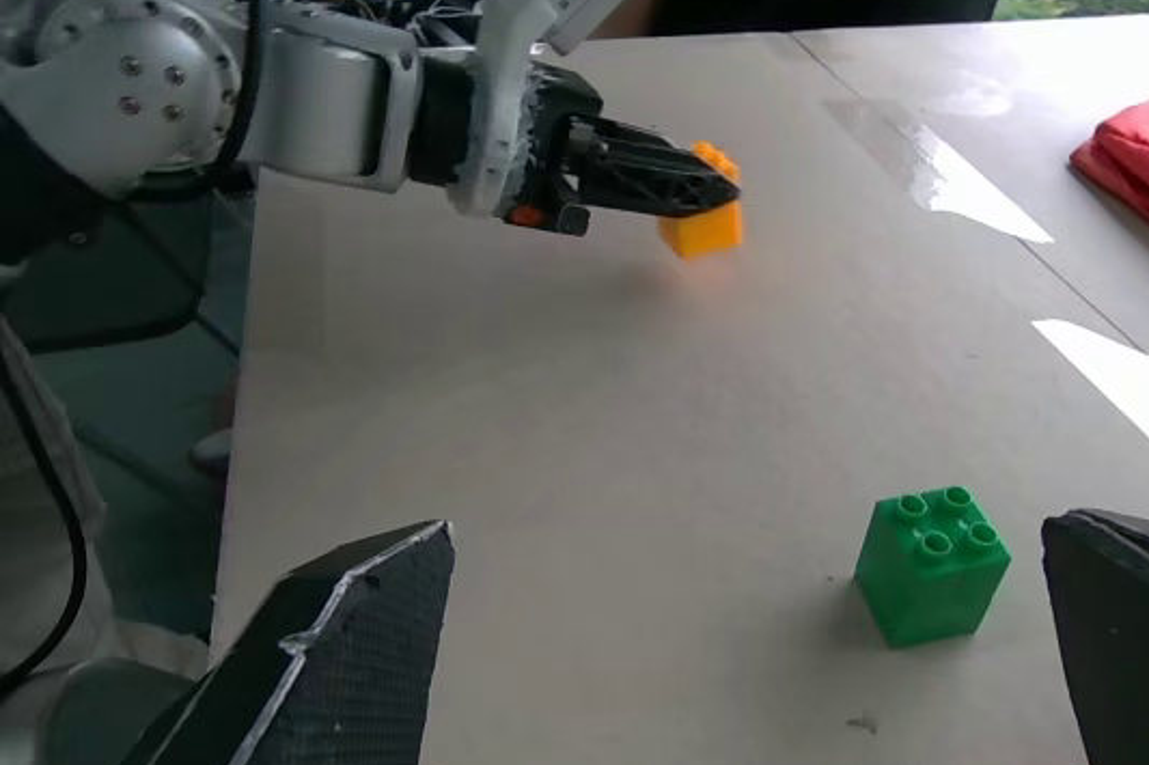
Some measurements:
Question: Looking at the green cube, how wide is it?
Answer: 49 mm

Question: Depth of the green cube from the viewer?
Answer: 247 mm

